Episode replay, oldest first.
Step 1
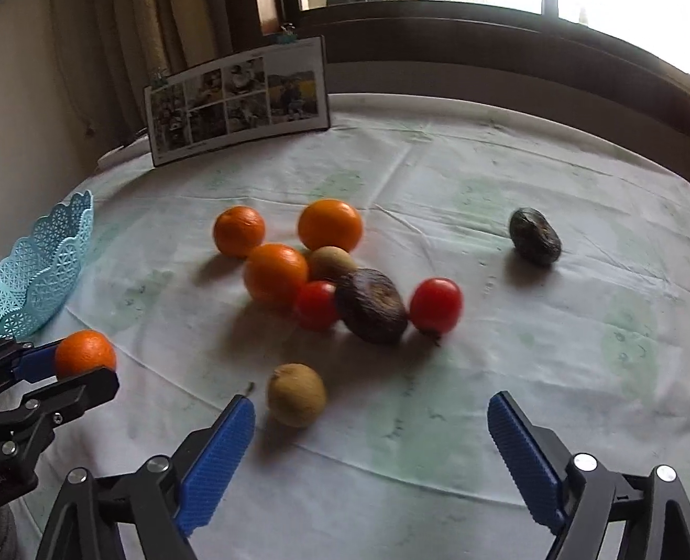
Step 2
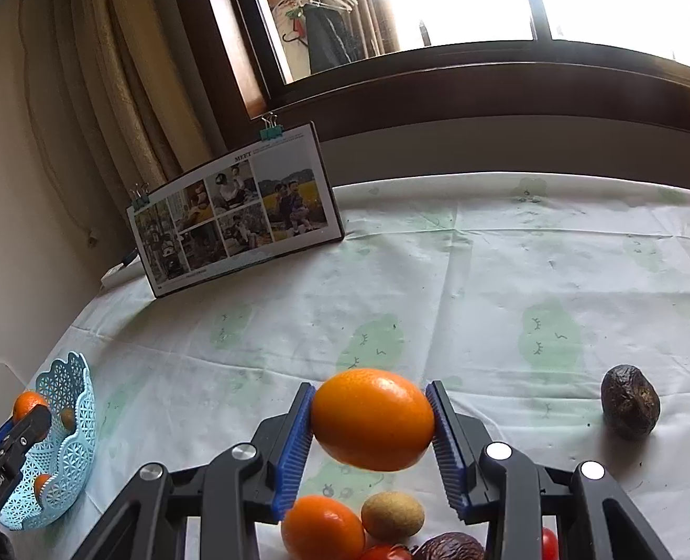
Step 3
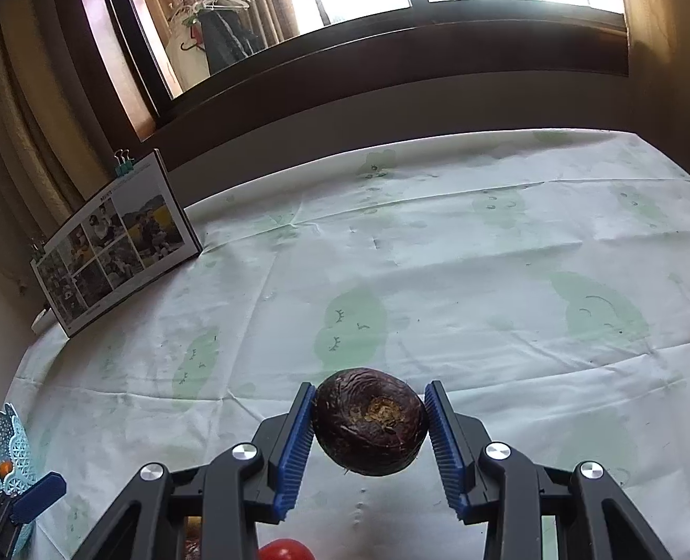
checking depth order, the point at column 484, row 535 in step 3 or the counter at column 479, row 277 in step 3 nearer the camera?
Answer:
The point at column 484, row 535 in step 3
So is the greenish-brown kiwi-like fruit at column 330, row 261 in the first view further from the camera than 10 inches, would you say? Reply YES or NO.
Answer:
NO
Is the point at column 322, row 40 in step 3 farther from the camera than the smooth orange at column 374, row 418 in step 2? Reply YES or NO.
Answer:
YES
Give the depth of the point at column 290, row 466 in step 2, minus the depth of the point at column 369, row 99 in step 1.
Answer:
-14.8 inches
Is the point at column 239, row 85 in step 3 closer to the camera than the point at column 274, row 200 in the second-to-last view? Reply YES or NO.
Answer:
NO
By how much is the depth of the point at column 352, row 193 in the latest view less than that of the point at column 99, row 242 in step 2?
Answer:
18.6 inches
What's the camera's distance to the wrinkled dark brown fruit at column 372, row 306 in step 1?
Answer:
5.7 inches
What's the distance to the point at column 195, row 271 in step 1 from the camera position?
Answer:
8.9 inches
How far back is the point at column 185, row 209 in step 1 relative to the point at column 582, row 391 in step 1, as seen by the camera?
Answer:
7.2 inches
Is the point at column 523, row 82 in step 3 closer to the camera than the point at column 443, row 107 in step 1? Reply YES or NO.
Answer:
NO
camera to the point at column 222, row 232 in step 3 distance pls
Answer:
14.9 inches
